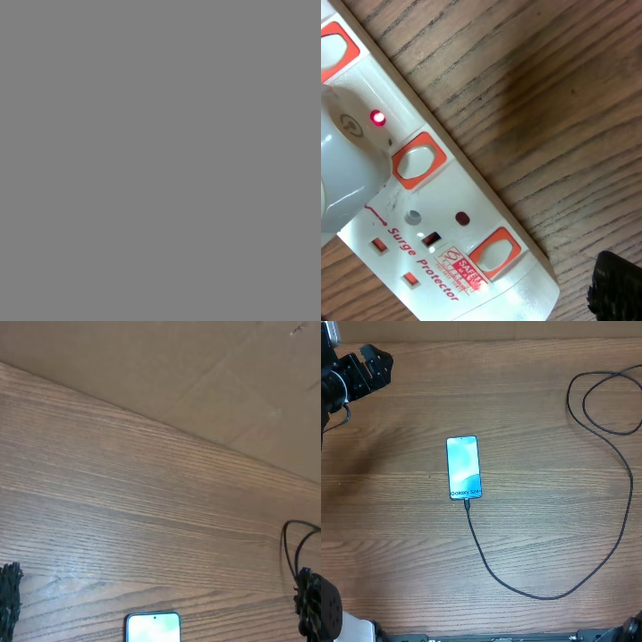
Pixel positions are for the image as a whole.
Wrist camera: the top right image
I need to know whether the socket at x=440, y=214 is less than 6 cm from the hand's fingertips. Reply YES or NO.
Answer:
YES
